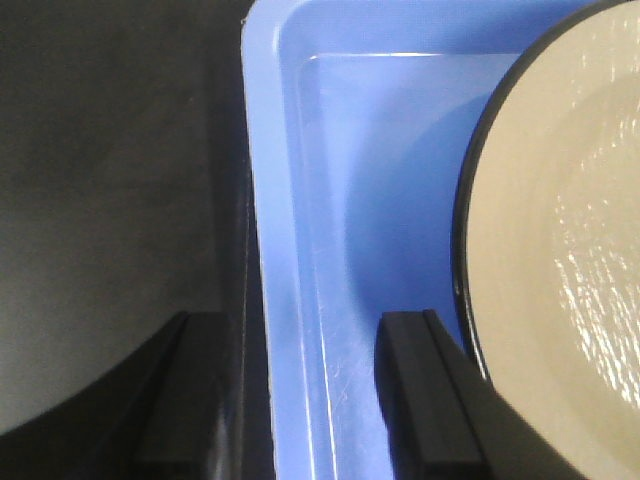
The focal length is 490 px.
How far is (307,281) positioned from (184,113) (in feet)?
0.29

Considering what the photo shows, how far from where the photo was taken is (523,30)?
222 millimetres

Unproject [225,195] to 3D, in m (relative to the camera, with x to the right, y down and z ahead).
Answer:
(-0.035, -0.010, 0.208)

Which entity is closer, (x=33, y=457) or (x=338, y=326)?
(x=33, y=457)

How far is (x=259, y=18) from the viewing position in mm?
180

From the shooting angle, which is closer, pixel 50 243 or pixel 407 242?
pixel 50 243

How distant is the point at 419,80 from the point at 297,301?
0.12 meters

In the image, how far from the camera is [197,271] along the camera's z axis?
0.20 meters

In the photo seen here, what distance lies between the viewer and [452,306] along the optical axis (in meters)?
0.22

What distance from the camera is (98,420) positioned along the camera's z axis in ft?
0.23

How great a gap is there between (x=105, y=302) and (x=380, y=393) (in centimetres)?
13.2

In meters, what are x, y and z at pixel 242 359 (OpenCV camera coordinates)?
(-0.027, 0.058, 0.204)

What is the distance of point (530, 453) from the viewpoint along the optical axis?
68mm

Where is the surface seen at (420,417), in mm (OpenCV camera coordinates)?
(17, 30, 76)

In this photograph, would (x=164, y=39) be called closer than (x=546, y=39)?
No

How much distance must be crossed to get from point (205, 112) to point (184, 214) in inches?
1.77

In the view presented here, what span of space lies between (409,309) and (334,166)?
0.228ft

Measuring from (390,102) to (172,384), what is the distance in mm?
171

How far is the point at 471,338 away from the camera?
14.9cm

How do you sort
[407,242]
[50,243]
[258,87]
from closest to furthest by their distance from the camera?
[258,87] < [50,243] < [407,242]

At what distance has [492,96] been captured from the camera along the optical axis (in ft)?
0.57

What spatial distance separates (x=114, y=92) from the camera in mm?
208

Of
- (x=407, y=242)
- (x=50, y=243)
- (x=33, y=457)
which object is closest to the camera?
(x=33, y=457)
